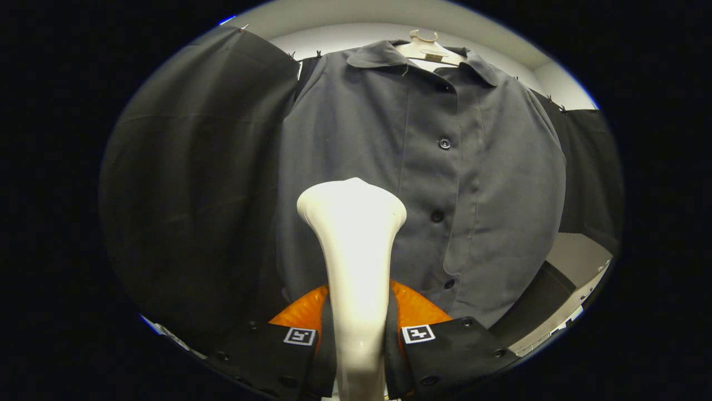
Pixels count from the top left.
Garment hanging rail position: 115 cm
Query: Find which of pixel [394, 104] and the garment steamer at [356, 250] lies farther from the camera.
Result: Pixel [394, 104].
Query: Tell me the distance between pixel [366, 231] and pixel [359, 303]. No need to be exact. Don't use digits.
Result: Six centimetres.
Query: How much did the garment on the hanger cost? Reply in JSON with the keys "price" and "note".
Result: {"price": null, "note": "The price can't be told from the photo."}
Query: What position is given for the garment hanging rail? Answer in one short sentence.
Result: The garment hanging rail position is 115 cm.
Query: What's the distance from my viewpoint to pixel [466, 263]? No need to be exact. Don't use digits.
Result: Twenty-one centimetres.
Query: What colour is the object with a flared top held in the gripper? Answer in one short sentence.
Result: The object is white.
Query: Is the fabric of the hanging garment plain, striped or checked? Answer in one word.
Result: Plain
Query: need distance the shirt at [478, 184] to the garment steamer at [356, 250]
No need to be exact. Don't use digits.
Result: Nineteen centimetres.
